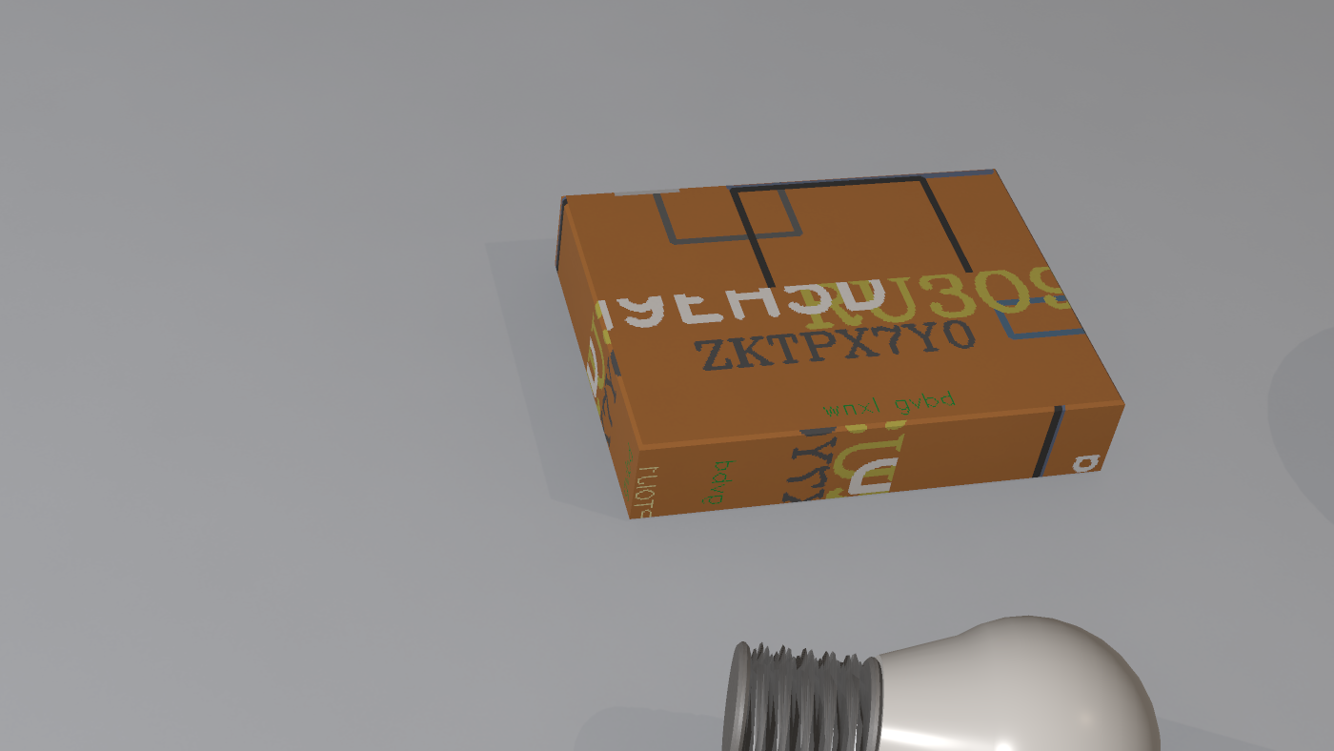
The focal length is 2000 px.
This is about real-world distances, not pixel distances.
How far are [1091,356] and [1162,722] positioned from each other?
0.086 m

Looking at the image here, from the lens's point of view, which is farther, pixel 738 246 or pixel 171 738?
pixel 738 246

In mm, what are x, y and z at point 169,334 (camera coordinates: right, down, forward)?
(-113, -9, 453)

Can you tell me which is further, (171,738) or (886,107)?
(886,107)

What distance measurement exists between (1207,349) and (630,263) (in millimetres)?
146

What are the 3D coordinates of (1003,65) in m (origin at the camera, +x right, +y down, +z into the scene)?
(0.096, -0.088, 0.569)

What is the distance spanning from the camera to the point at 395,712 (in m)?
0.385

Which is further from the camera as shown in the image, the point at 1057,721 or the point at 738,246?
the point at 738,246

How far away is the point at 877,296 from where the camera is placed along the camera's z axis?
0.454m

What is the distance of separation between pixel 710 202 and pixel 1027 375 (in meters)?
0.086

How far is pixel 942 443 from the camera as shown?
0.434 m

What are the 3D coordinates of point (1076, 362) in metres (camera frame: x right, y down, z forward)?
(0.091, -0.003, 0.446)

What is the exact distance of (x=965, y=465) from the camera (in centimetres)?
44.1

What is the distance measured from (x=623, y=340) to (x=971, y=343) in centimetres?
7.8

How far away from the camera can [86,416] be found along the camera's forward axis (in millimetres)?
432

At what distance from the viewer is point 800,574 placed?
0.422 m

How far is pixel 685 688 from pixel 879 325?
0.099 m

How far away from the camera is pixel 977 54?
0.571 m

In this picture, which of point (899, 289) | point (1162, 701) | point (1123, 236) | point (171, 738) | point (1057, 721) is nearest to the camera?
point (1057, 721)

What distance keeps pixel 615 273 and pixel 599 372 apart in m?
0.023

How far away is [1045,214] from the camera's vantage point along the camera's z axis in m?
0.521

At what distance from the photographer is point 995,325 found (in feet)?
1.482

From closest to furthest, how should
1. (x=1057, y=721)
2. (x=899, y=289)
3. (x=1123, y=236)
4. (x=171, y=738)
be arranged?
(x=1057, y=721) < (x=171, y=738) < (x=899, y=289) < (x=1123, y=236)
